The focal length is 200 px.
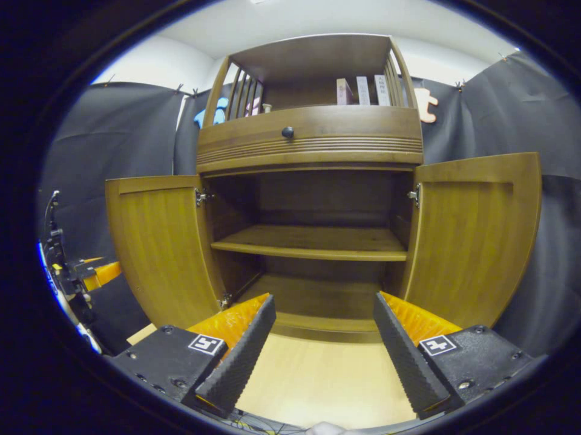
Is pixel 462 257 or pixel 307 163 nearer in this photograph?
pixel 462 257

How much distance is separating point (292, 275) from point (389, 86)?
0.996 meters

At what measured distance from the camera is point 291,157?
0.391 meters

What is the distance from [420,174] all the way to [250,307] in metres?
0.368

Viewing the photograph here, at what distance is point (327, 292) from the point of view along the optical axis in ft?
2.316

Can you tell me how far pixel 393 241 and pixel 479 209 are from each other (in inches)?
13.71

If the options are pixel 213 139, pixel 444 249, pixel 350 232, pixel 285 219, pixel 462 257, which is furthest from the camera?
pixel 285 219

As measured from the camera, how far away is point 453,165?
0.187 m

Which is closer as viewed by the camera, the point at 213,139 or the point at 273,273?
the point at 213,139

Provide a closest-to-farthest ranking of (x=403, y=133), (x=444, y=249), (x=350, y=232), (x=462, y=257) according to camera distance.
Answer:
1. (x=462, y=257)
2. (x=444, y=249)
3. (x=403, y=133)
4. (x=350, y=232)

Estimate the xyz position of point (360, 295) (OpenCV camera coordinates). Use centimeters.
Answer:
(25.7, 34.3, 64.8)

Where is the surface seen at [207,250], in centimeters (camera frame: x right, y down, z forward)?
(-24.2, 10.3, 51.3)

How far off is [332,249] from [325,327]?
28.9 centimetres

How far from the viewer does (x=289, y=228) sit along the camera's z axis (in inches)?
26.92

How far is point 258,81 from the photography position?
691mm

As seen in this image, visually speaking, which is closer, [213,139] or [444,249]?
[444,249]

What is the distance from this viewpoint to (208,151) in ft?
1.487

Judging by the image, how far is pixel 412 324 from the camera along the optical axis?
3.25 inches

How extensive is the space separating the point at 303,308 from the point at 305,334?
114mm

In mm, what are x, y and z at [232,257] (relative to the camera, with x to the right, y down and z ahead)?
(-208, 154, 645)

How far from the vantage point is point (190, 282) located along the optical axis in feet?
1.488

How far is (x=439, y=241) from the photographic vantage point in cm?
23.9

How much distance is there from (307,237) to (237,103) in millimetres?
602
